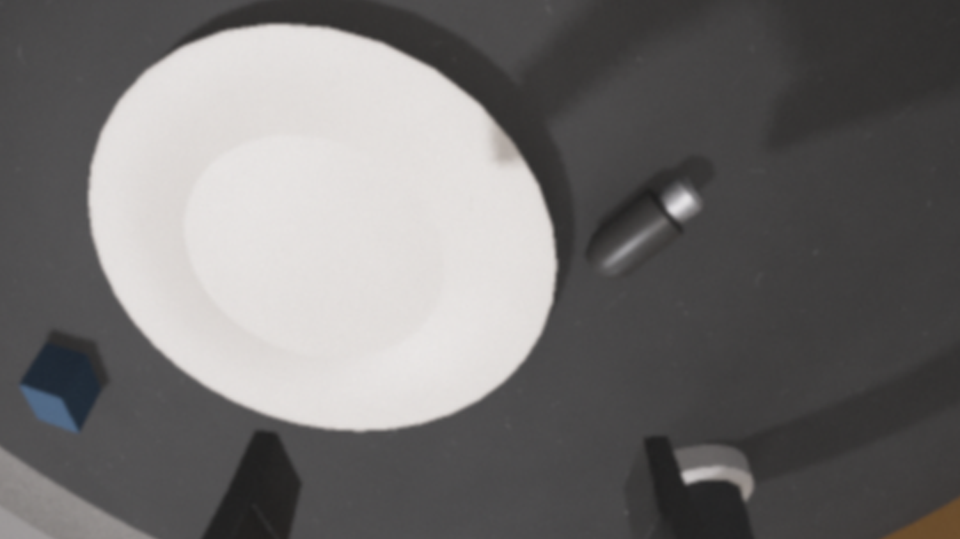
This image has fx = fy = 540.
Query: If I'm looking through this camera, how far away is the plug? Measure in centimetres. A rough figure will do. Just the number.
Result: 19
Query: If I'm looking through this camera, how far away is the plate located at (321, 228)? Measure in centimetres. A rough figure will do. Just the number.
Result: 21
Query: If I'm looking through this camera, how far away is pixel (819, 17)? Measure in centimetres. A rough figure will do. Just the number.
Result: 15
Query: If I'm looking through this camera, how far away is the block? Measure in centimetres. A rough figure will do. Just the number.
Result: 25
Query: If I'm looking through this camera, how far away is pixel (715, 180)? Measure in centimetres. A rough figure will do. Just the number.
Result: 20
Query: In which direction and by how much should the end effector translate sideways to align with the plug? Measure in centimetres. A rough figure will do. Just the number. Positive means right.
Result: 6
